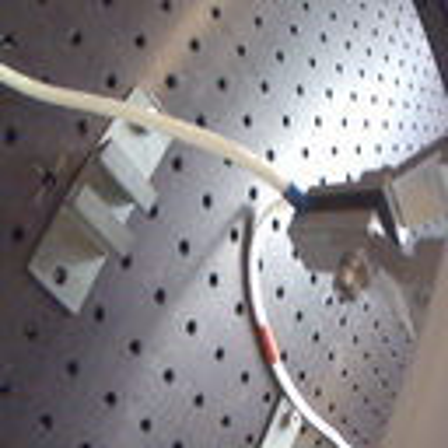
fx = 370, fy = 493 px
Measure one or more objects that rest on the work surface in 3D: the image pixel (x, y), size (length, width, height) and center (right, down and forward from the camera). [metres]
- silver metal bracket: [89, 225], [0.082, 0.030, 0.028], [-0.054, -0.008, 0.162] m

